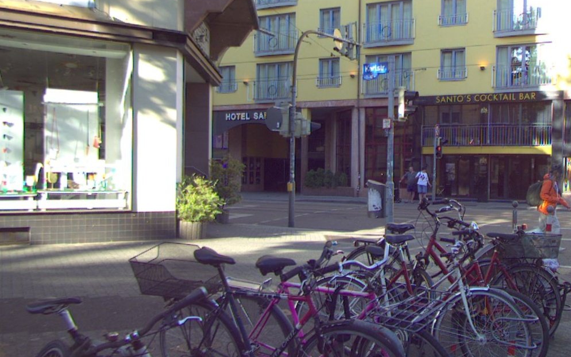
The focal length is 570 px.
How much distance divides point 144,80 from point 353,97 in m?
22.5

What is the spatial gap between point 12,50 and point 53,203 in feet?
12.7

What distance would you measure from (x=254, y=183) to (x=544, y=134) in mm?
20004

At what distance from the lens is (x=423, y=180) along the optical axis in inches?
1087

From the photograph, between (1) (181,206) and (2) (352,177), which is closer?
(1) (181,206)

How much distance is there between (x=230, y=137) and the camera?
38.9m

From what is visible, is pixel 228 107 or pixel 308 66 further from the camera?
pixel 228 107

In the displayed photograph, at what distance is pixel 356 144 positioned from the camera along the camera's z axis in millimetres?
31346

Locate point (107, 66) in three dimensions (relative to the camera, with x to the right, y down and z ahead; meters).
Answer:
(-3.16, -1.92, 10.62)

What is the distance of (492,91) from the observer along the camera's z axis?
27490 mm

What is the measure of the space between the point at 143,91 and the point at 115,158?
1.39 m

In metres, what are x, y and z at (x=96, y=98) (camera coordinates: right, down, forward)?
(-3.26, -1.34, 10.32)

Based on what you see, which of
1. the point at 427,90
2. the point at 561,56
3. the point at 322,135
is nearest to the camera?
the point at 561,56

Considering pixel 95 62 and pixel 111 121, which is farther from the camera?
pixel 95 62

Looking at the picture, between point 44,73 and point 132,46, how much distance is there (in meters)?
5.46

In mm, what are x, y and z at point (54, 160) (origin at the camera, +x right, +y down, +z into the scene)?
(-3784, -292, 9856)

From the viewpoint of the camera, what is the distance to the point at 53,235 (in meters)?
9.29

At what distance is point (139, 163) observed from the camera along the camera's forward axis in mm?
9843

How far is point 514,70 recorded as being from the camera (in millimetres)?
26731

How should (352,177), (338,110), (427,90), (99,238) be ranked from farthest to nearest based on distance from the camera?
(338,110) → (352,177) → (427,90) → (99,238)

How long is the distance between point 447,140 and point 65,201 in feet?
74.0

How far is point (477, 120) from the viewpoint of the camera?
27442mm

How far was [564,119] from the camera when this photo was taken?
25899 millimetres
